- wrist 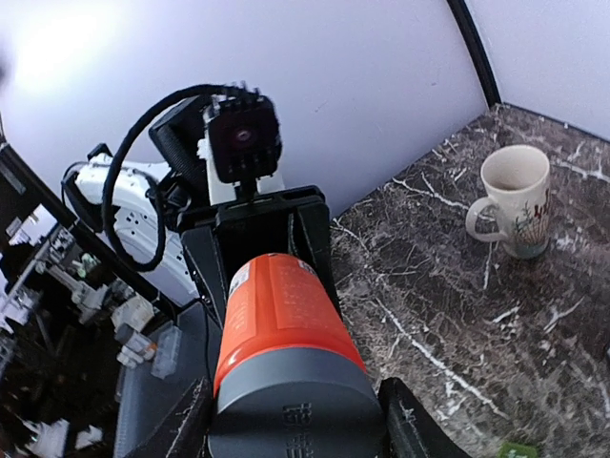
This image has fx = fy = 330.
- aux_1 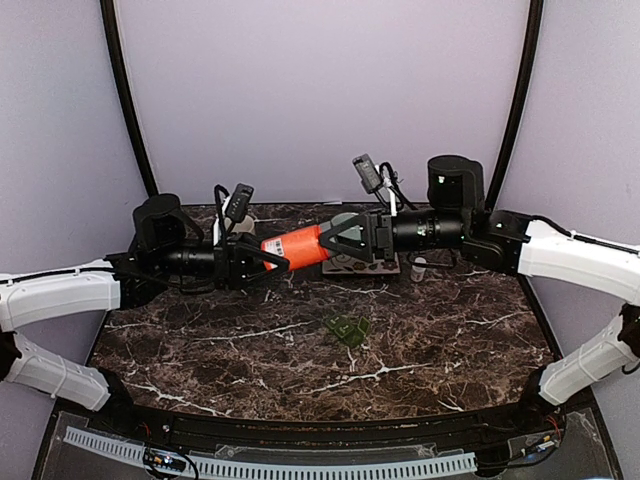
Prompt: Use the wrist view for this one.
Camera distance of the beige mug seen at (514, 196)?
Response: The camera is 31.7 cm from the beige mug seen at (514, 196).

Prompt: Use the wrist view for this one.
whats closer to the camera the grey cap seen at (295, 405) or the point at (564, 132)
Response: The grey cap seen at (295, 405), by the look of it.

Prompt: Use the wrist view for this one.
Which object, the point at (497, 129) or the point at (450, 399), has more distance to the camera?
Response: The point at (497, 129) is farther.

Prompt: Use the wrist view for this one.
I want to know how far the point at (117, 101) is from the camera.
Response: 55.5 cm, roughly.

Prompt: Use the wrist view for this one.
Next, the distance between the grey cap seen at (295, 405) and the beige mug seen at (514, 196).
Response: About 36.0 cm, straight-line.

